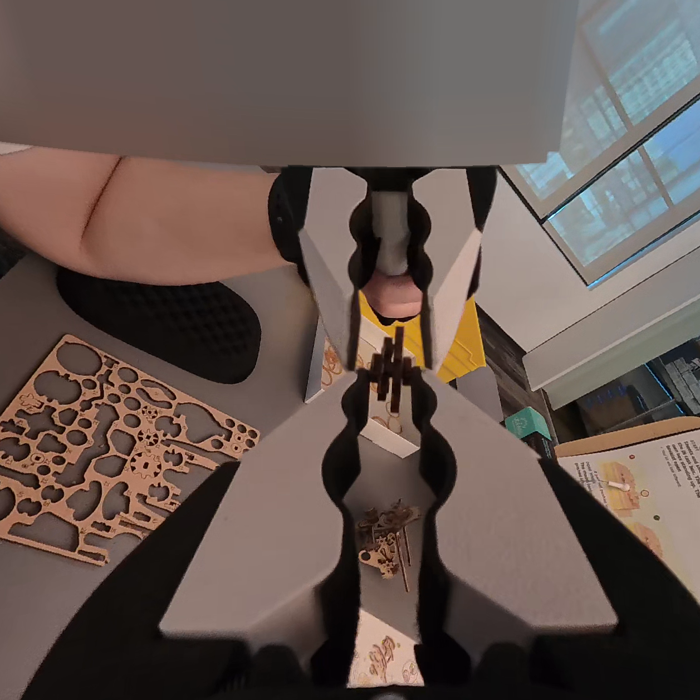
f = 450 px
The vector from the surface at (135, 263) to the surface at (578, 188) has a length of 3.3m.
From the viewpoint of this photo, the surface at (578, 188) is 3.0m away.
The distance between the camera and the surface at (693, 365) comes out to 3.2m.
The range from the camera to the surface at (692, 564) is 0.4m.
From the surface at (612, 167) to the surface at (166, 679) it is 3.6m.
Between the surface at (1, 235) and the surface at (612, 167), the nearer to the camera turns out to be the surface at (1, 235).
